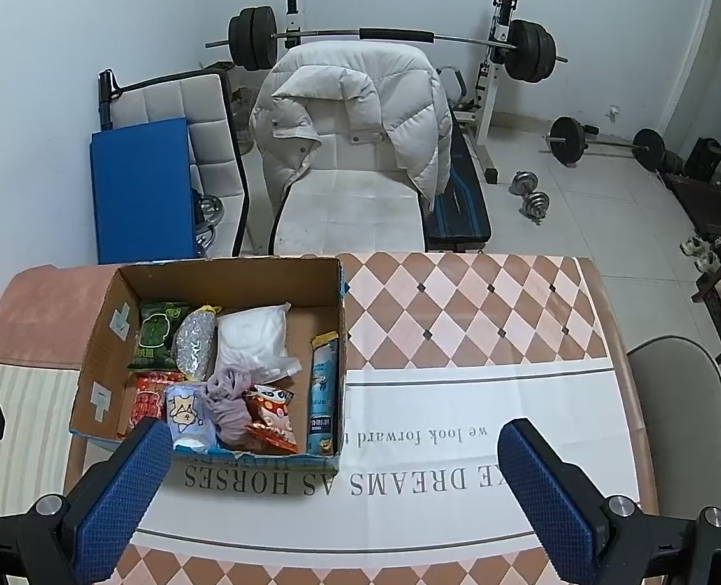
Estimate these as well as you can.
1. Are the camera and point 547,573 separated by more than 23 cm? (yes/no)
yes
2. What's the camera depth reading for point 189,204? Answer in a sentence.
It's roughly 100.2 cm from the lens.
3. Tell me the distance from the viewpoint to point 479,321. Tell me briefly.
Estimated at 59.1 cm.
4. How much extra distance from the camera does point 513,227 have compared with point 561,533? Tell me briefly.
167.3 cm farther.
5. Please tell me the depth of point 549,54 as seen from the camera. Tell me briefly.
Somewhere near 143.5 cm.
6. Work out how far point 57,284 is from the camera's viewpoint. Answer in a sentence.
I'd say 60.6 cm.
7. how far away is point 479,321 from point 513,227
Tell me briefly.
About 132.2 cm apart.
